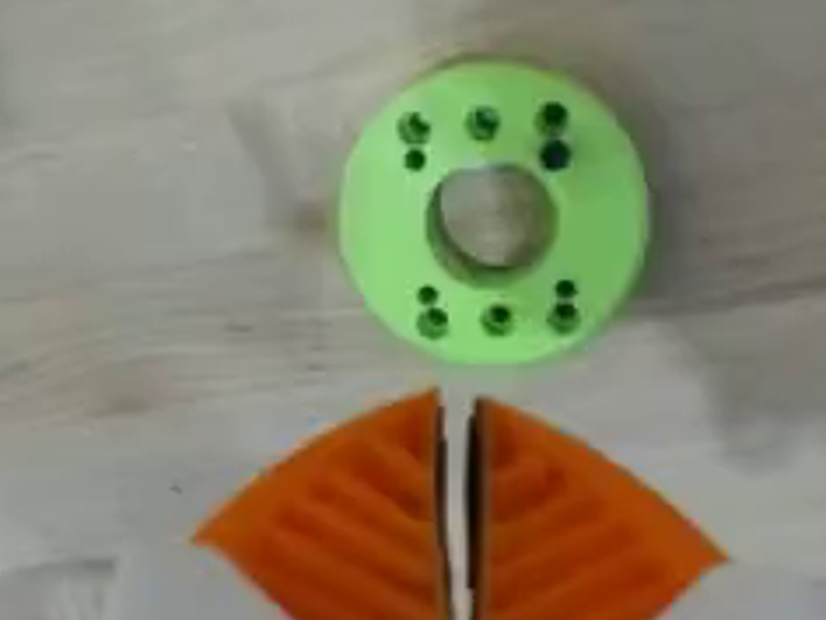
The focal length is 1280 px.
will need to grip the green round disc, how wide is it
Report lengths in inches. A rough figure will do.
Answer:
about 3 inches
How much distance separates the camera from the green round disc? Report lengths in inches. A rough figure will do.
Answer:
about 14 inches
